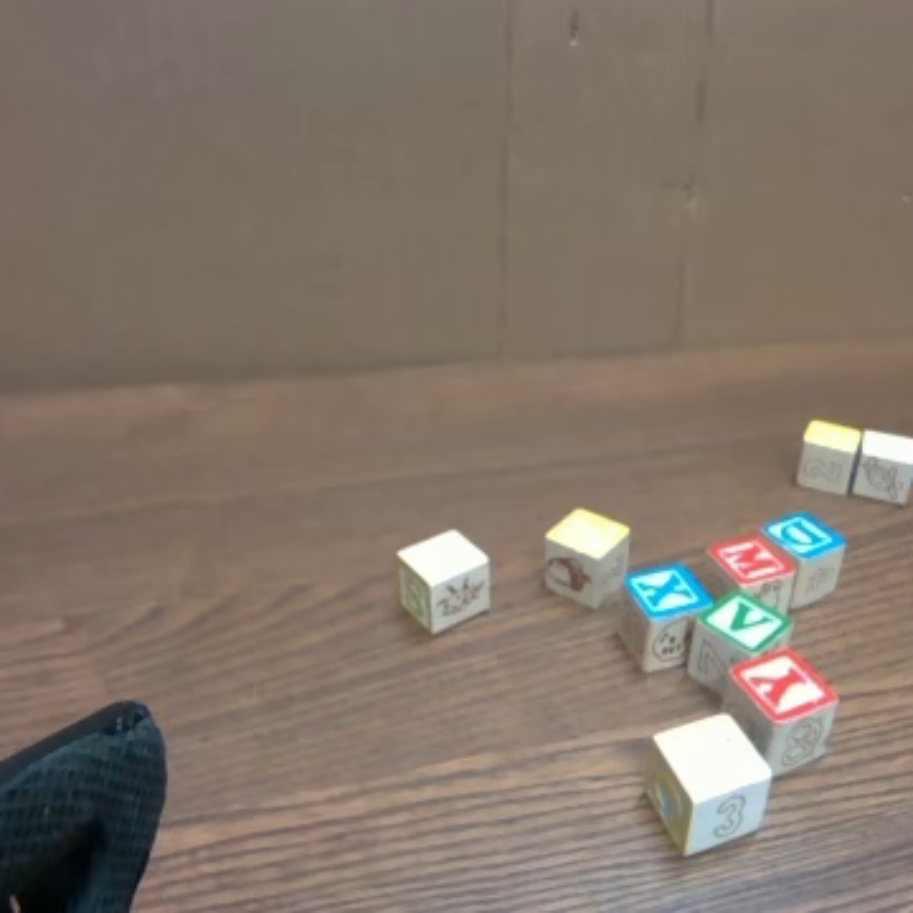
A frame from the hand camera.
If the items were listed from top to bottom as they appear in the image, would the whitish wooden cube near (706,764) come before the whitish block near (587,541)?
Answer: no
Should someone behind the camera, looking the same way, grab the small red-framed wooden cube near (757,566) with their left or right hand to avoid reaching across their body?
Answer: right
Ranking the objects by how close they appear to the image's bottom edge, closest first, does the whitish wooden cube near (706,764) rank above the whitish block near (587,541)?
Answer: yes
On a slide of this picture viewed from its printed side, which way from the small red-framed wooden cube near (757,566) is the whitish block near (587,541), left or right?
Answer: left
